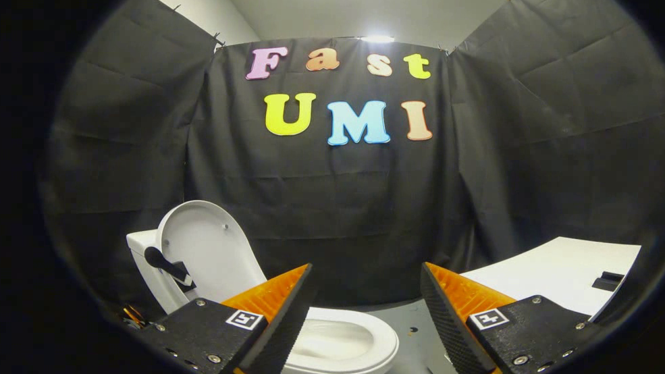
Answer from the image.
The camera depth at the spot at <454, 257> is 1.118 meters.
The real-world distance between the spot at <502, 236> and the spot at <368, 137> is approximately 0.936 meters.
Looking through the camera, the spot at <368, 137> is about 1.199 meters away.
The range from the camera to the spot at <333, 253> is 1.149 meters.
Weighing the spot at <358, 102> against the spot at <526, 140> for camera distance, the nearer is the spot at <526, 140>.
The spot at <502, 236> has a depth from the camera of 0.789 meters.
The distance between the lens and the spot at <283, 135> is 1.189 meters.
